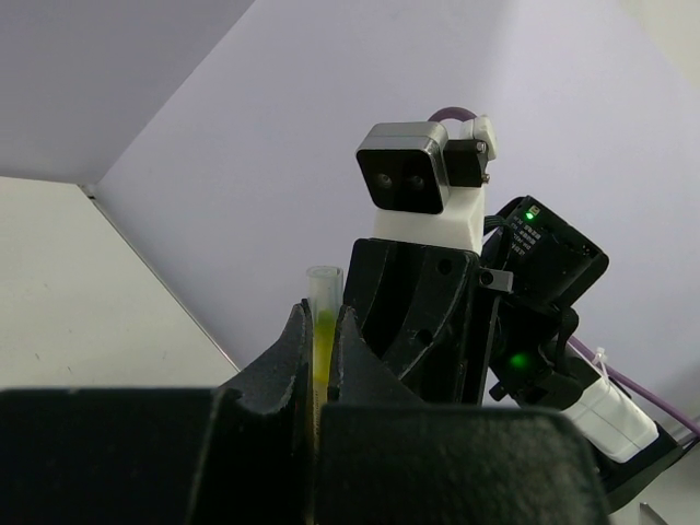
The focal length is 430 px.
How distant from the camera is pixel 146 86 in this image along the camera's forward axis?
0.72 metres

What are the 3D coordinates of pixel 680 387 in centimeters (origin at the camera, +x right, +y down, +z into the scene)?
(54.5, 20.1, 69.4)

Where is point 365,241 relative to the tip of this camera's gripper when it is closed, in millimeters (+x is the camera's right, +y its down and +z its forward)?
(15, -30, 67)

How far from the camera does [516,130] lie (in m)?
0.69

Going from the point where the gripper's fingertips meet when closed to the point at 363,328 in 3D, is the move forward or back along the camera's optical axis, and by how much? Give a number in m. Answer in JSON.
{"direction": "forward", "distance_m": 0.045}

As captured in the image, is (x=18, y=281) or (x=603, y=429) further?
(x=18, y=281)

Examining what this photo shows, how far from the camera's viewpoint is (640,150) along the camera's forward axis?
2.183 feet

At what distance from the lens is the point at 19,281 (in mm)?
529

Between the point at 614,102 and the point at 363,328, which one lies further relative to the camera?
the point at 614,102

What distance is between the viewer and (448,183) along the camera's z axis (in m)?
0.22

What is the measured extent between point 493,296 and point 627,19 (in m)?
0.69

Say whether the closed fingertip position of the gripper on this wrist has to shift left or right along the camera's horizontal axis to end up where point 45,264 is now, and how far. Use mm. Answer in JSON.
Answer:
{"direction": "left", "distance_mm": 409}

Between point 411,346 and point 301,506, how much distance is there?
0.364ft

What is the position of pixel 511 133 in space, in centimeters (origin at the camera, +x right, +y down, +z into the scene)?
(26.6, -21.4, 69.5)

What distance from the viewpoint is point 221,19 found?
71.7 centimetres

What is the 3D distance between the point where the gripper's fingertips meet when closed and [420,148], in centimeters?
9.4

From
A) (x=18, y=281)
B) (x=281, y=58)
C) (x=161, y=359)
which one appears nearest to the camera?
(x=18, y=281)

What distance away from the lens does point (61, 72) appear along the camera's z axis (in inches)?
22.93

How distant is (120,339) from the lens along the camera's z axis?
0.59m

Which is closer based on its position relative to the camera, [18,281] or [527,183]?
[18,281]

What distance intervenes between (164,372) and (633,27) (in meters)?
0.88

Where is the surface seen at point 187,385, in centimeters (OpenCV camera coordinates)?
(-23.9, 17.9, 63.4)

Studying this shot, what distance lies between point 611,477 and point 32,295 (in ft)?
2.27

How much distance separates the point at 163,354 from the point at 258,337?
7.82 inches

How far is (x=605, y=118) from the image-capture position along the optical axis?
669 millimetres

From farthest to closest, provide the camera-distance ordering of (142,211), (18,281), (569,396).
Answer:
(142,211) → (18,281) → (569,396)

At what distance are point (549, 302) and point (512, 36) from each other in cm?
58.7
